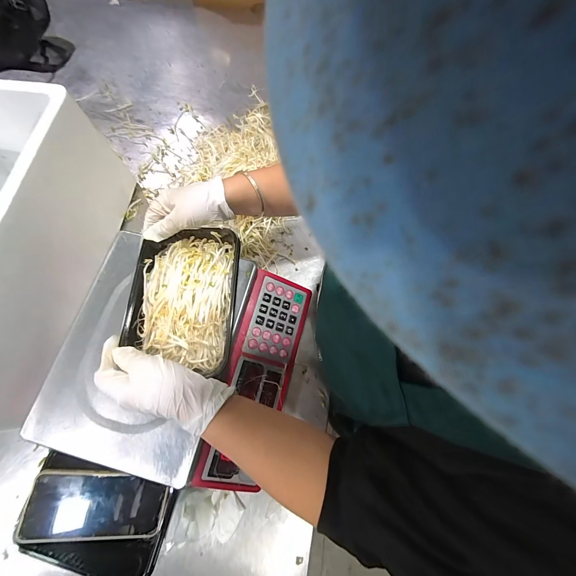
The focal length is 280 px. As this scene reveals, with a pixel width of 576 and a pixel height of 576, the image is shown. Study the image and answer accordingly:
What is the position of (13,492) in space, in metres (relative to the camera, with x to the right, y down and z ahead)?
(-0.401, 0.298, 0.413)

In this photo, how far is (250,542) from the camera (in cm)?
39.6

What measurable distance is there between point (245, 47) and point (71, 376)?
0.825 m

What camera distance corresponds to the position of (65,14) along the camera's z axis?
2.570 feet

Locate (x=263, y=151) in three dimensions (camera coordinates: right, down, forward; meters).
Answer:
(-0.049, -0.268, 0.556)

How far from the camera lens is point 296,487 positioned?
0.255 meters

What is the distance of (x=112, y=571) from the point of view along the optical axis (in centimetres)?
34.5

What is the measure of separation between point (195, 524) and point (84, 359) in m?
0.270

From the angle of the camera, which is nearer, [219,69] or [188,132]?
[188,132]

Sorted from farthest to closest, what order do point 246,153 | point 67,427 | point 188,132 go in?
point 188,132, point 246,153, point 67,427

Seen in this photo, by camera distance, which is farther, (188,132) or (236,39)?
(236,39)

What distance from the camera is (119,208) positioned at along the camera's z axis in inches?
21.84

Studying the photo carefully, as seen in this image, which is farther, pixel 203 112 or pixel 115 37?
pixel 115 37

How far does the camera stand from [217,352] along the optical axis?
12.78 inches

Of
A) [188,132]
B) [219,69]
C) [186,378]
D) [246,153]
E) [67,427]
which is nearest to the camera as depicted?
[186,378]

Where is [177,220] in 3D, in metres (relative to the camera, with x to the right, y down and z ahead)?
(-0.127, -0.078, 0.325)

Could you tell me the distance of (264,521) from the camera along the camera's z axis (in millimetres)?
404

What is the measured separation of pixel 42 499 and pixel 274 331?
356 millimetres

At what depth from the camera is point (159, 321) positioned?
32.3 centimetres

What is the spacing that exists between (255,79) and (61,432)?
78.0 centimetres

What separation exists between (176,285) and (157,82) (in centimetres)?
64.9

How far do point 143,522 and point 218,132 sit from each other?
0.695 metres

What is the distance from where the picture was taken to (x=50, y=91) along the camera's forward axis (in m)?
0.405
